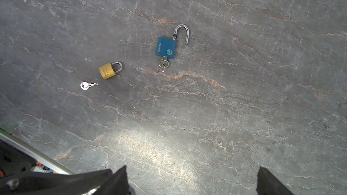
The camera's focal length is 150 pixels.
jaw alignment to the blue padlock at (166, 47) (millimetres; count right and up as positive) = [-50, 26]
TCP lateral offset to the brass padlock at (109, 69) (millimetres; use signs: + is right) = -162
